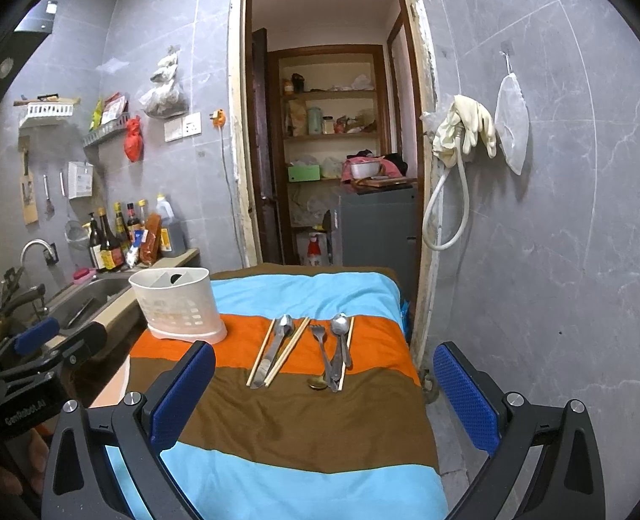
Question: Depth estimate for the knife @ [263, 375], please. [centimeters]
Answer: 34.9cm.

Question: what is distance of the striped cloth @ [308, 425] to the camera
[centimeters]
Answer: 26.3cm.

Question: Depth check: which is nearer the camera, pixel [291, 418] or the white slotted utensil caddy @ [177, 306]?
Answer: Pixel [291, 418].

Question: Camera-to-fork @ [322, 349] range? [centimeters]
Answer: 40.4cm.

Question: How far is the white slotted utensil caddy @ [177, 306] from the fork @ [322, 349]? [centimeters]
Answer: 25.7cm.

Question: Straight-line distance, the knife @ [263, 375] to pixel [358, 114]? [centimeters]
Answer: 218.4cm.

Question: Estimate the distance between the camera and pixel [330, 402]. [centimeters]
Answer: 29.8cm.

